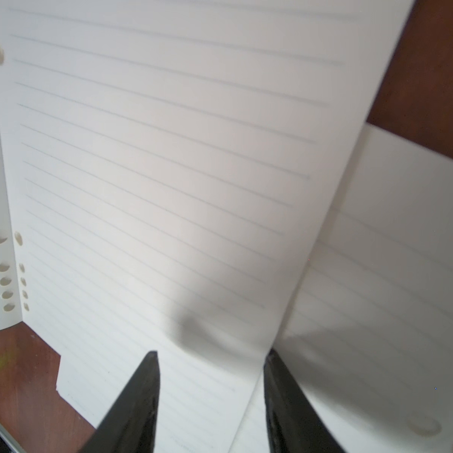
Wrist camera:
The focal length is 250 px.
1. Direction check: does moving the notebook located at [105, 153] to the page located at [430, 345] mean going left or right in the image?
right
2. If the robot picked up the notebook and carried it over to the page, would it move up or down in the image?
down
